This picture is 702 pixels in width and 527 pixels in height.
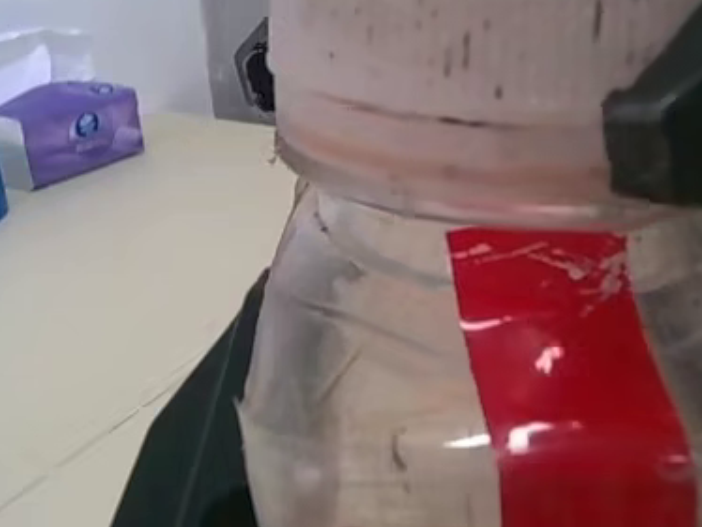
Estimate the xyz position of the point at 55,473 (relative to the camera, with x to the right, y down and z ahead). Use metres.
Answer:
(-0.113, 0.081, 0.302)

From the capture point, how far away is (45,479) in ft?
0.980

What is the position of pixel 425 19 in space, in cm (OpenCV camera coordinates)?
(0.6, -1.9, 5.6)

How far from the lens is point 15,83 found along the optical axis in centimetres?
64.0

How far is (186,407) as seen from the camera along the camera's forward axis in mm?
71

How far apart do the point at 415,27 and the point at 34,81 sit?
67.2cm

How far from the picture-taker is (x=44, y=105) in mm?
619

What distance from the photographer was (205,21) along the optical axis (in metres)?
0.860

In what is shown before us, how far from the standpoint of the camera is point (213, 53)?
0.873m

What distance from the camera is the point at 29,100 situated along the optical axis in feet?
2.051

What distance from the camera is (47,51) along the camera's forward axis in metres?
0.658

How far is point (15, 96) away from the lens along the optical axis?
63.9 centimetres

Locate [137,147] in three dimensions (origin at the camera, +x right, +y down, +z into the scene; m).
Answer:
(-0.195, -0.108, 0.690)
